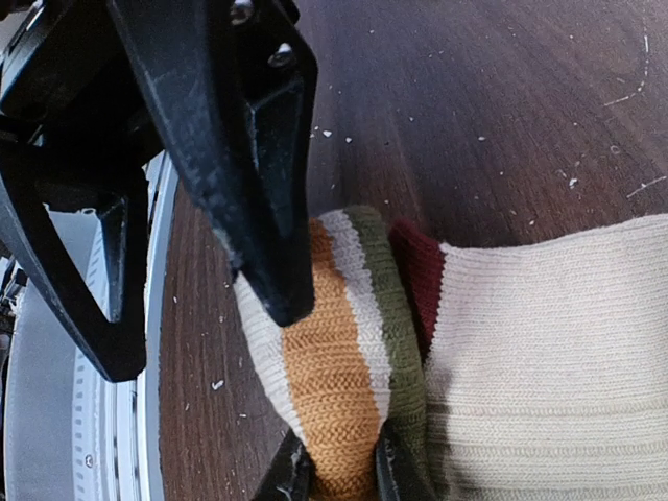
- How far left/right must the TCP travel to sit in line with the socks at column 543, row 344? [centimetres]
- right by 5.5 cm
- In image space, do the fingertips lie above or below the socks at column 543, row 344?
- below
